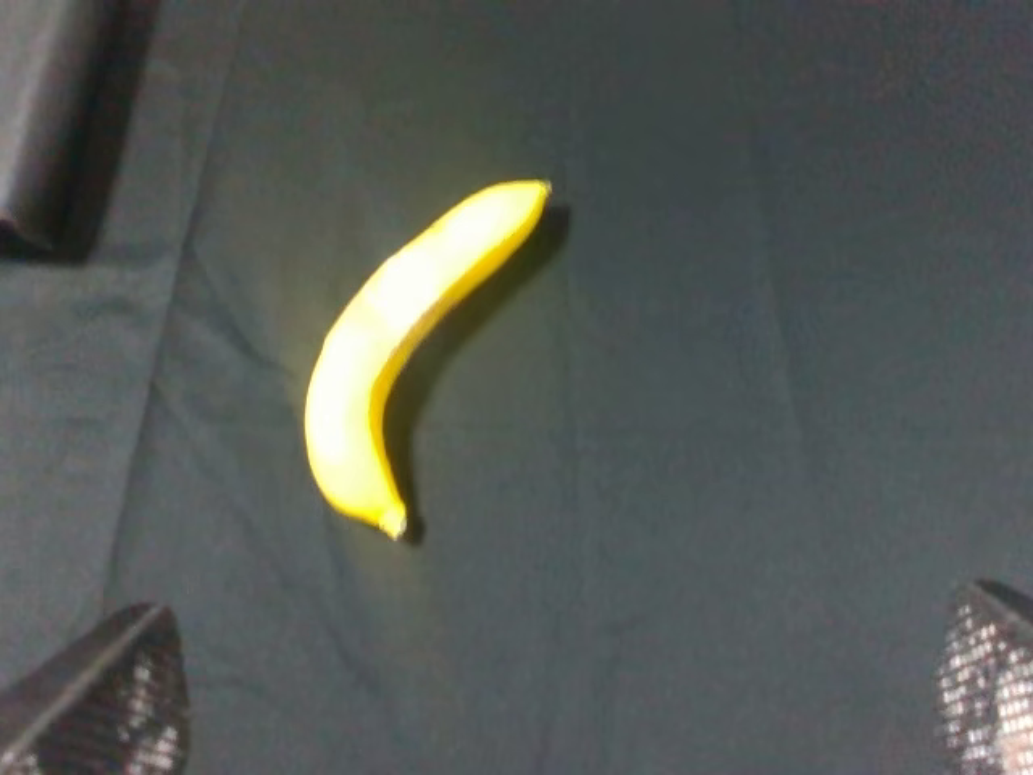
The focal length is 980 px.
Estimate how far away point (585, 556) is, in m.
0.43
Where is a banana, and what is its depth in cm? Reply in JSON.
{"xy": [472, 241], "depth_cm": 45.9}
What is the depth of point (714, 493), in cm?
43.5
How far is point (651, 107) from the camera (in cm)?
52.1
